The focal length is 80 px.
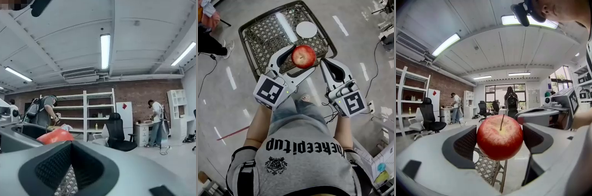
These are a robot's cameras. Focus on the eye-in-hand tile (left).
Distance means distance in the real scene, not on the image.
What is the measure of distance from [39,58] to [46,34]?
85.5 centimetres

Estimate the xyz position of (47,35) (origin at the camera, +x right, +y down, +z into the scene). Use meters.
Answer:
(-0.969, -1.363, 1.307)

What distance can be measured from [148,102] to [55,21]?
3.69 m

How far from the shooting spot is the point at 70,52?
200.2 cm

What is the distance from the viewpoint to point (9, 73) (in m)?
2.02

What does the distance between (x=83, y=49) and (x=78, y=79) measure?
122.8 cm

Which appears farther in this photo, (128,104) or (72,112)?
(72,112)

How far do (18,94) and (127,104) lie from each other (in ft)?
18.26

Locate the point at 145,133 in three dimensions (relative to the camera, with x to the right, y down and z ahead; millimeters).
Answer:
(1501, 1048, 2460)

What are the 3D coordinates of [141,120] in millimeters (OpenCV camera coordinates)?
(1619, 801, 3034)

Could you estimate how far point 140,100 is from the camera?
3212mm

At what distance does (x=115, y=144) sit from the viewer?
162.2 centimetres

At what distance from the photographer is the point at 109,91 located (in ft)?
10.86

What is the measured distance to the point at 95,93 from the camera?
2713mm

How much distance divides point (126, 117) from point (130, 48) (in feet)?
6.38

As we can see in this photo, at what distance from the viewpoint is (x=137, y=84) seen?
3.36 metres

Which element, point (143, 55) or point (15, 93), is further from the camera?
point (15, 93)

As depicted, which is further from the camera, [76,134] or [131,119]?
[76,134]

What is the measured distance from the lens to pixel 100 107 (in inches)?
122.51

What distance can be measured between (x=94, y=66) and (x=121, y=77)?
103.5 centimetres

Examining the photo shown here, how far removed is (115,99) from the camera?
127.74 inches
